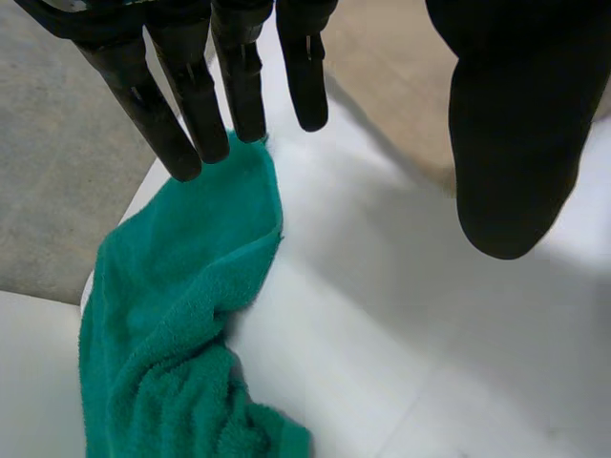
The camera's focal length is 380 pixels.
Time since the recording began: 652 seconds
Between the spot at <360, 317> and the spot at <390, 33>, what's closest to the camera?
The spot at <360, 317>
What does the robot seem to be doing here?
It seems to be reaching out to handle a cloth lying on a white surface.
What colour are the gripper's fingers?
Glossy black
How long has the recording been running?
652 seconds
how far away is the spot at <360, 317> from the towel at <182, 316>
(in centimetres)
Roughly 12.7 cm
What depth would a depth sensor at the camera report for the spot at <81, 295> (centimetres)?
Roughly 66.2 cm
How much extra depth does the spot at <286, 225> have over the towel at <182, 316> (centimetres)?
Roughly 4.2 cm
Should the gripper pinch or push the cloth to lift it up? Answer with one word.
Pinch
